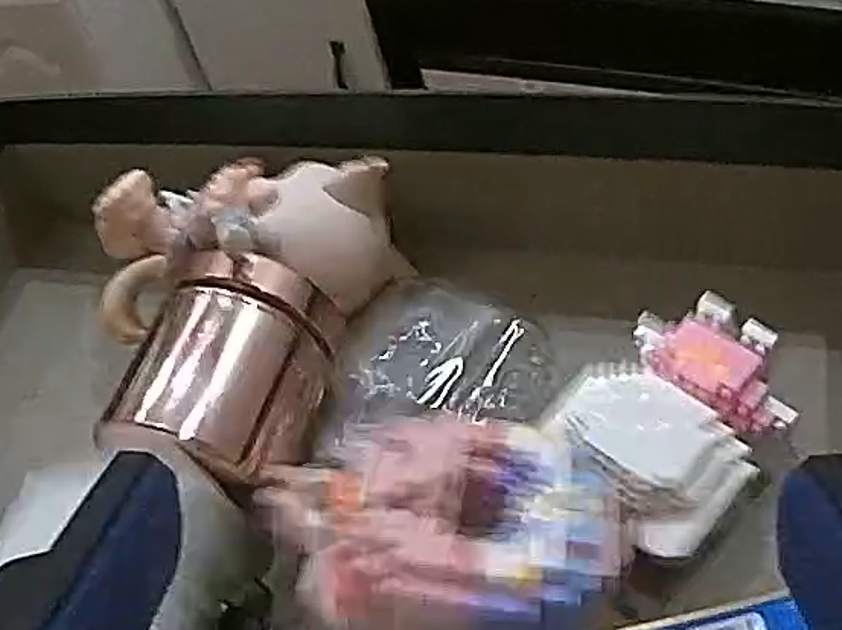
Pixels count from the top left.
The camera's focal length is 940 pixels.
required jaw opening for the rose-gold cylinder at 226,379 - 43 mm.
